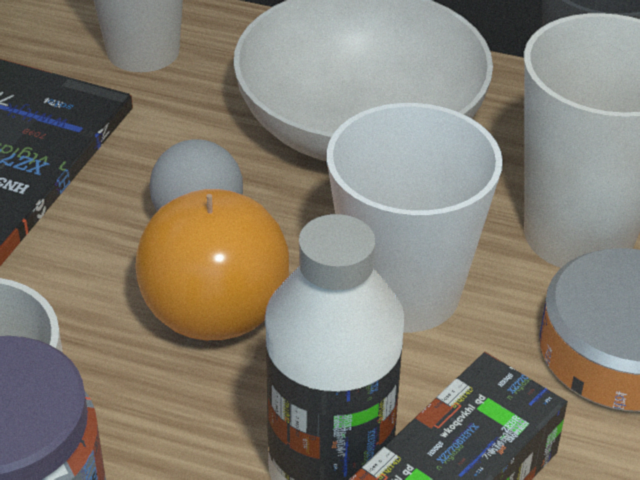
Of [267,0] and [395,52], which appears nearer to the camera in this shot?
[395,52]

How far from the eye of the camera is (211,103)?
0.843 m

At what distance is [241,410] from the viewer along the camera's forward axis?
668 millimetres

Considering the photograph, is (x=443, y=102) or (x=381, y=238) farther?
(x=443, y=102)

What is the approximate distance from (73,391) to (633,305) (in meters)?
0.292

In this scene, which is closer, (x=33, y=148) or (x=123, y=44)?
(x=33, y=148)

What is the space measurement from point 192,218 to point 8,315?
0.098 metres

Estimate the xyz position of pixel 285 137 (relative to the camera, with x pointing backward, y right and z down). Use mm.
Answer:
(-768, -19, -56)

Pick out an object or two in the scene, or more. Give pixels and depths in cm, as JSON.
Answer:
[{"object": "bowl", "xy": [356, 64], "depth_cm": 86.0}]

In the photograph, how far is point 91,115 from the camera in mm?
816

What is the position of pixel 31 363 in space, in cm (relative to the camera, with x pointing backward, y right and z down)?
(-52.3, -10.8, 4.6)

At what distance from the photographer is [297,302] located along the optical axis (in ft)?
1.832

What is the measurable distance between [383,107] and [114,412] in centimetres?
19.9

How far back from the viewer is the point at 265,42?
0.835m

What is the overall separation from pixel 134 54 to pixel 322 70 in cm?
11.6

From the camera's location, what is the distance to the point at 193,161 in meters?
0.727

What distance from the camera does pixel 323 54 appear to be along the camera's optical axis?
2.814 ft

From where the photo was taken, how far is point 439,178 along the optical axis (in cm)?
71.3
